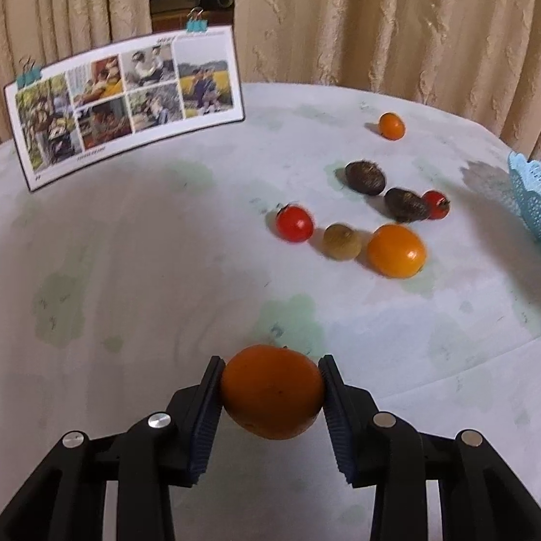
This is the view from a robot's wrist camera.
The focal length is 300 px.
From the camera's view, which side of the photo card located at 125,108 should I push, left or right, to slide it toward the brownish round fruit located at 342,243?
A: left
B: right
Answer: A
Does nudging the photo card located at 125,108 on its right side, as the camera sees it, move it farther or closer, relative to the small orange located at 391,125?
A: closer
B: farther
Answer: B
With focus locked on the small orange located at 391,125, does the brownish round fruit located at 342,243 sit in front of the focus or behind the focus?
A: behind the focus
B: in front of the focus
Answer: B
